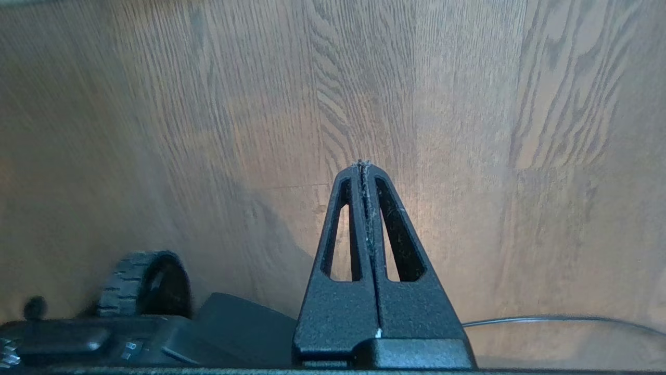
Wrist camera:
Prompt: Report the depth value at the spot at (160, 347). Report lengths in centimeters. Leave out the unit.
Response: 35.2

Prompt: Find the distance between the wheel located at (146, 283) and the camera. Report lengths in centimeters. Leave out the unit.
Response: 45.1

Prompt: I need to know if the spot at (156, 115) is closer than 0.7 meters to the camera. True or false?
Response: True.

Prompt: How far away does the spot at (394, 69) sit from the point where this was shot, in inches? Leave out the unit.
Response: 16.1

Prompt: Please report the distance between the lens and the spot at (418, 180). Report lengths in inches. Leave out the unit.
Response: 18.4

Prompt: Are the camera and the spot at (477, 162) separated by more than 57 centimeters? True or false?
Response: False.

